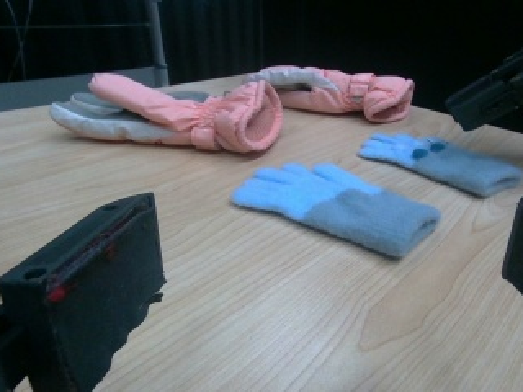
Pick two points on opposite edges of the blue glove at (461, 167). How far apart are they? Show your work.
True size ≈ 13.2 cm
Opposite edges: (370, 137), (514, 185)
Size in the image = √((514 − 370)² + (185 − 137)²) = 152 px
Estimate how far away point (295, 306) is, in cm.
17.2
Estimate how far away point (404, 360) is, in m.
0.15
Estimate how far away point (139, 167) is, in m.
0.29
